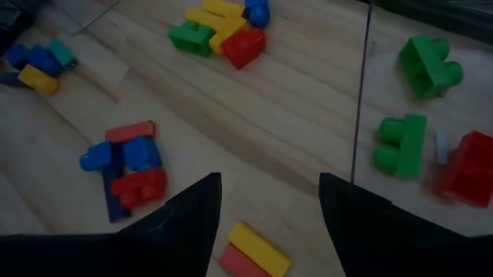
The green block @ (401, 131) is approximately 1.7in in width.
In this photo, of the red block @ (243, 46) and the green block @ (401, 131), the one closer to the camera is the green block.
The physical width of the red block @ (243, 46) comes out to 2.3in.
